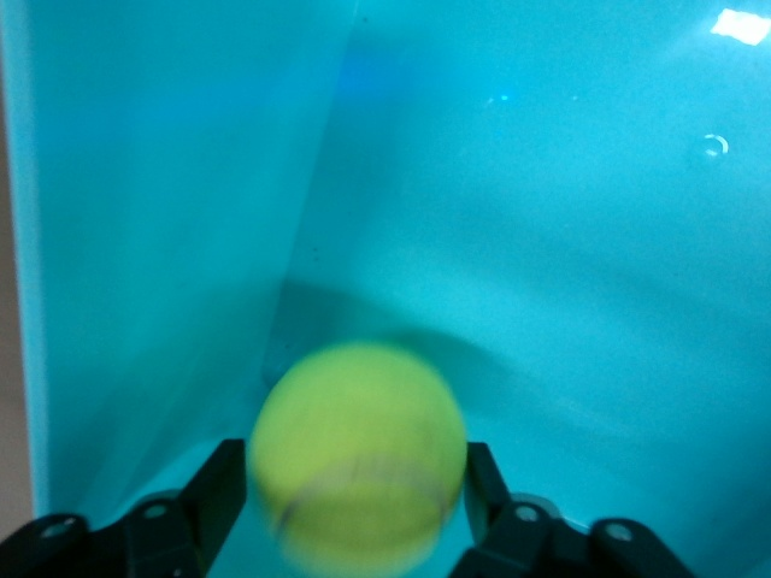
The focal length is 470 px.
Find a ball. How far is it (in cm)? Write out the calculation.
Position in the image: (357, 448)
Edges: (249, 460), (465, 460)
Apparent size = 465 - 249 = 216 px
Real size ≈ 6.7 cm
Depth = focal length * real size / apparent size = 470 * 6.7 / 216 = 14.6 cm
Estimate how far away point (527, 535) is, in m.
0.102
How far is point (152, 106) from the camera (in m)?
0.080
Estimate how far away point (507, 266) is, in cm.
16.1
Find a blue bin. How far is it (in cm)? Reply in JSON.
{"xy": [515, 189], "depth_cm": 15.0}
